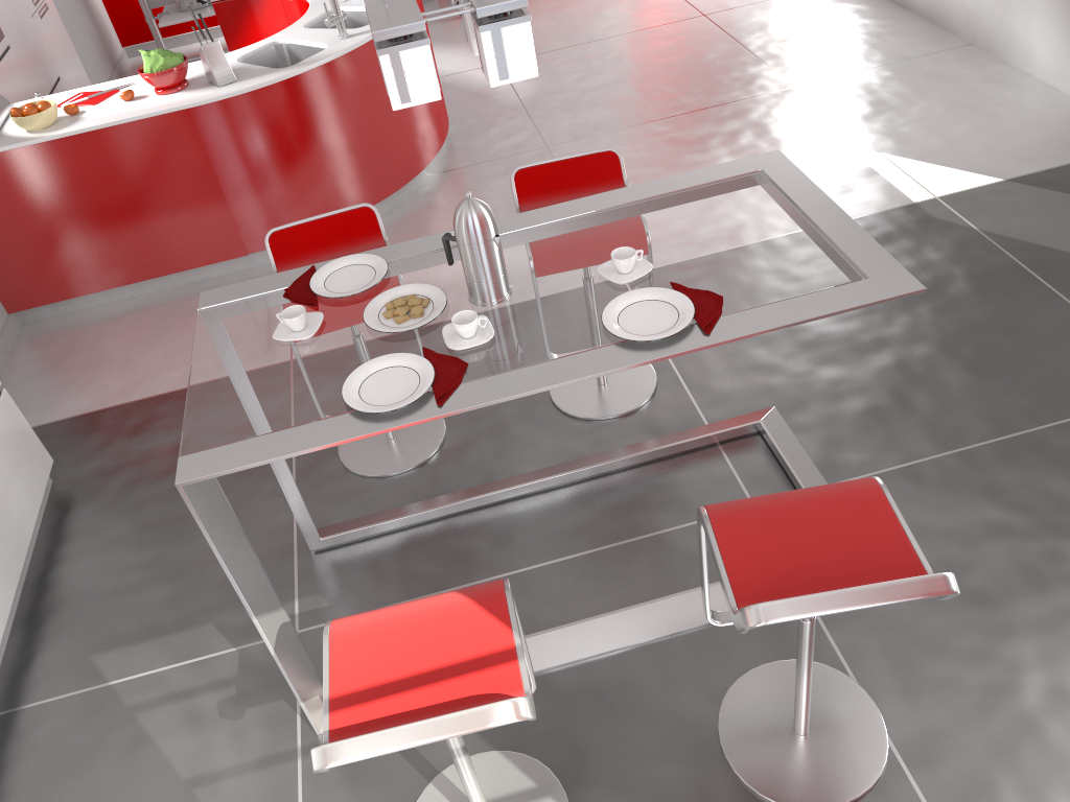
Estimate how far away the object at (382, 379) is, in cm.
210.1
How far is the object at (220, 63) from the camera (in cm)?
426.3
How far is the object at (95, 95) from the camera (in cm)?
443.7
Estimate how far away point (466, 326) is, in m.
2.162
